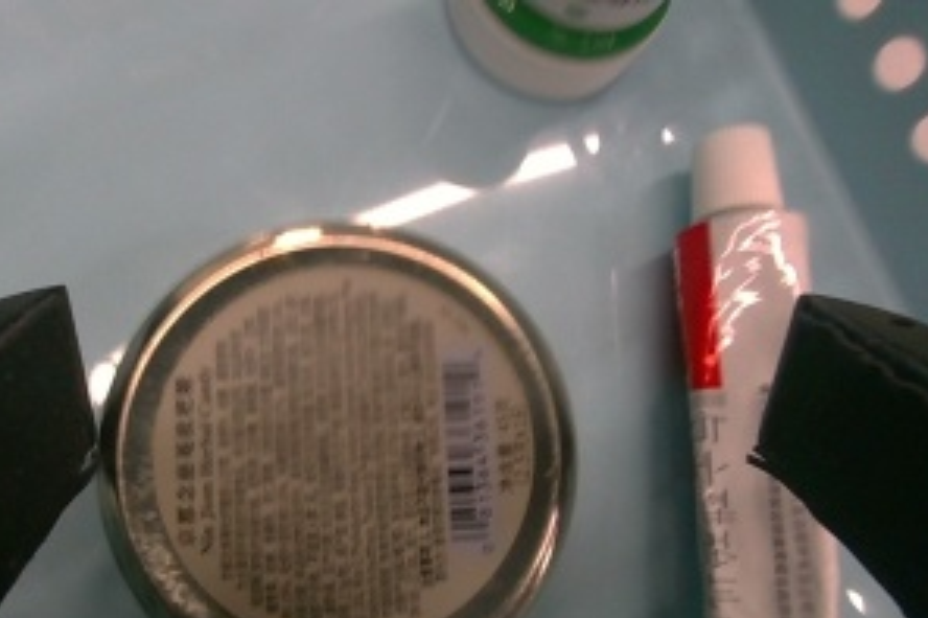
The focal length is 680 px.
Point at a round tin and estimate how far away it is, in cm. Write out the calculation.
Location: (333, 456)
Edge pixels: (128, 349), (549, 560)
Span in pixels = √((549 - 128)² + (560 - 349)²) = 471 px
Physical span ≈ 6.7 cm
Depth = focal length × physical span / span in pixels = 680 × 6.7 / 471 = 9.7 cm
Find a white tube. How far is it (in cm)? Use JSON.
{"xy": [741, 456], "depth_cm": 11.0}
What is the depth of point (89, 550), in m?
0.11
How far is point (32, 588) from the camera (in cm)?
11.1
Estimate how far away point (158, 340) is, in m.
0.10
